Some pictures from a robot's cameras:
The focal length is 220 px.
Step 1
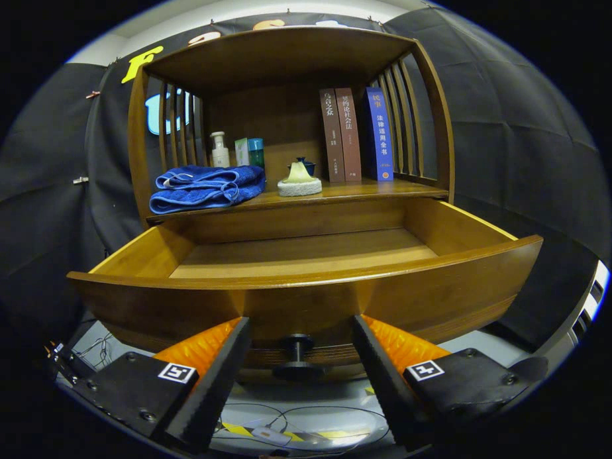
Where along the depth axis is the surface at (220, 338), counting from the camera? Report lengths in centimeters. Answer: 10.2
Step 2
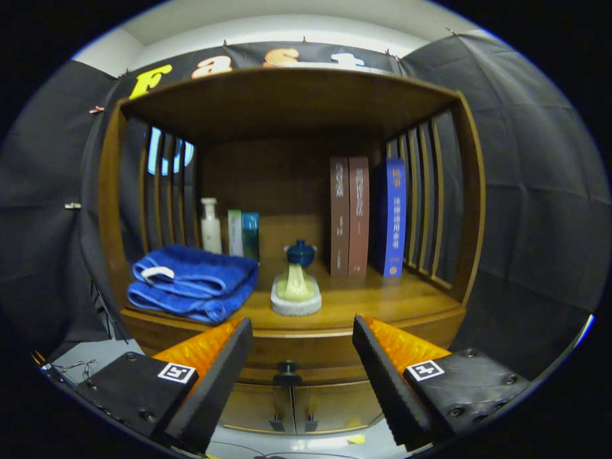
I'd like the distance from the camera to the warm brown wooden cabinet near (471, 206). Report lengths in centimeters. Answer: 24.3
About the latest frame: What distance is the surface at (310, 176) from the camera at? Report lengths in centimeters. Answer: 55.4
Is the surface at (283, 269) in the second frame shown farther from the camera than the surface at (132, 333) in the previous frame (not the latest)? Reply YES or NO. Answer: YES.
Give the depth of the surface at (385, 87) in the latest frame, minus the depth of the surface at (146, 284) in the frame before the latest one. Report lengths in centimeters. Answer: 11.3
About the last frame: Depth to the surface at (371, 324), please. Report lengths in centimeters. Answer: 12.0
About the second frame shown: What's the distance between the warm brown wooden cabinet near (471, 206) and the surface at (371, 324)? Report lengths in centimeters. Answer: 25.6
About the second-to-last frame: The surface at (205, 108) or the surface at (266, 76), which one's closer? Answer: surface at (266, 76)
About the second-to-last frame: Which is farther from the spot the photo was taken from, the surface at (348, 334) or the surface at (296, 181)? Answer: surface at (296, 181)
